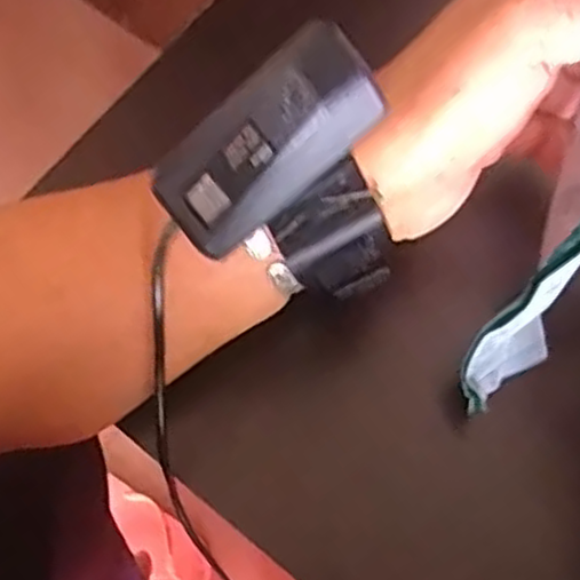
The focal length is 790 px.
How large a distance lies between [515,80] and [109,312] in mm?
153

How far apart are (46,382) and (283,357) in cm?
12.9

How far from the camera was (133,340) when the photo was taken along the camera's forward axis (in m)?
0.287

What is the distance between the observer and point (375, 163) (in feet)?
0.888

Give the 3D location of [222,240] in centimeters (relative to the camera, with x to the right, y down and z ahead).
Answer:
(-2.1, -1.3, 25.0)

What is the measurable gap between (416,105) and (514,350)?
0.388 ft

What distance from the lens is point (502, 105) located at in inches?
10.54

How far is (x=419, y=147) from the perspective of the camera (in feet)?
0.881

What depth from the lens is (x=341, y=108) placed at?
0.233 meters

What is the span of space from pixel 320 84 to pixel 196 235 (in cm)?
5.7

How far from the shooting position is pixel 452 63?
26.0 cm

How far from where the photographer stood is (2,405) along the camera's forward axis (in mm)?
283

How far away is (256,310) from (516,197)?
0.420 ft

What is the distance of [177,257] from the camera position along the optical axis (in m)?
0.274

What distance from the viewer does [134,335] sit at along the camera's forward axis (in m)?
0.287

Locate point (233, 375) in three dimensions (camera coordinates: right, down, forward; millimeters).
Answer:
(-27, 43, 377)

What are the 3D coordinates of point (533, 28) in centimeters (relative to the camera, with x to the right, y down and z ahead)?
(7.3, -7.5, 25.7)
